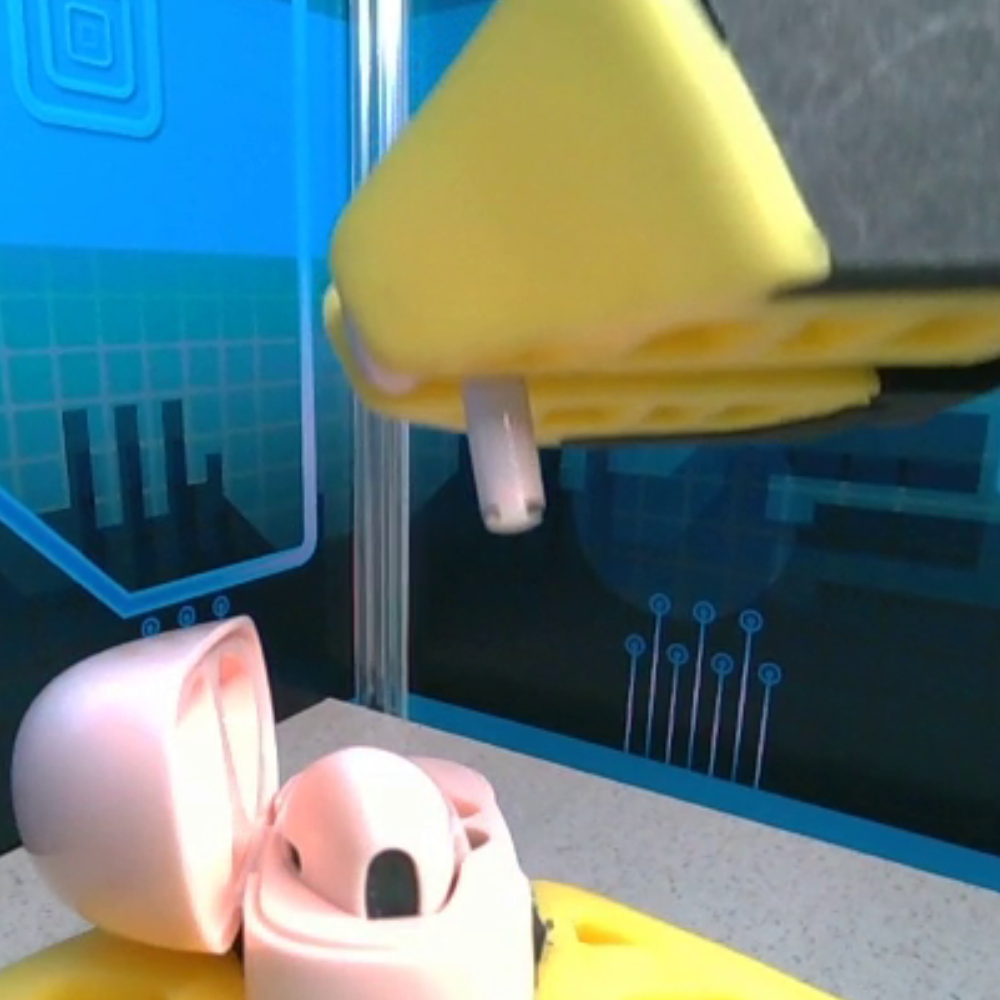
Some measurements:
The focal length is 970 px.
The pale pink earbud is the goal: which vertical direction on screen gets the pale pink bud there?
=> up
To bring the pale pink earbud over to the pink charging case at (387, 981), does the robot need to move it down or up in the image?
=> down
The pink charging case at (387, 981) stays put while the pale pink earbud is moved to it. Is that move closer to the camera or farther from the camera?
=> closer
